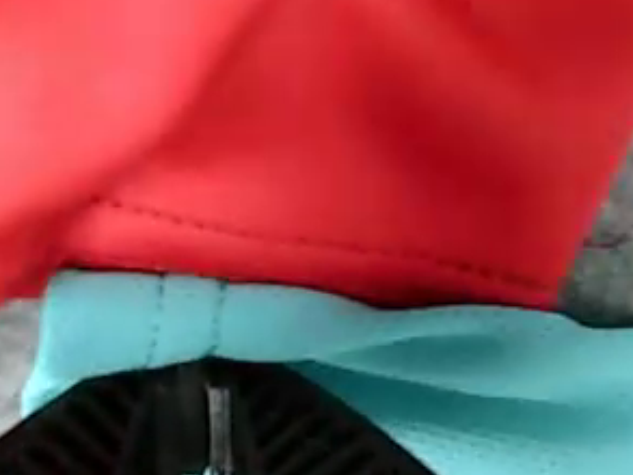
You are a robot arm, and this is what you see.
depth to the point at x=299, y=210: 4.2 inches
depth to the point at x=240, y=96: 4.0 inches
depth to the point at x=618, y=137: 4.3 inches
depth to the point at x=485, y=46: 4.0 inches
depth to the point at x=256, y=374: 4.6 inches
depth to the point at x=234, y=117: 4.0 inches
